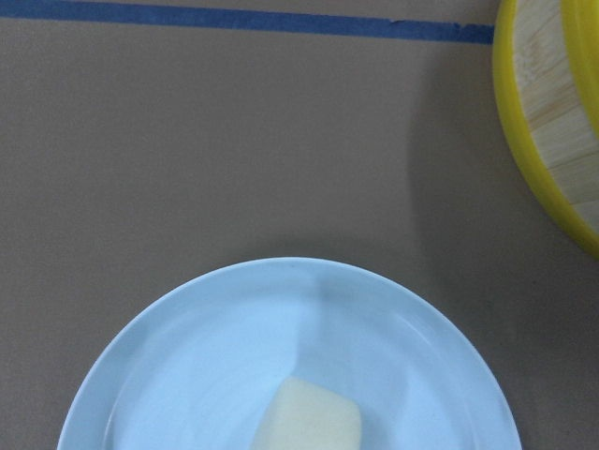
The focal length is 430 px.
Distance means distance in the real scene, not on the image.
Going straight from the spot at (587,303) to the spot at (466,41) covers 13 centimeters.
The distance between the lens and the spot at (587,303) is 20 centimeters.
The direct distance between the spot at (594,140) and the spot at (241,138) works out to 14 centimeters.
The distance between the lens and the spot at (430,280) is 20 centimeters.
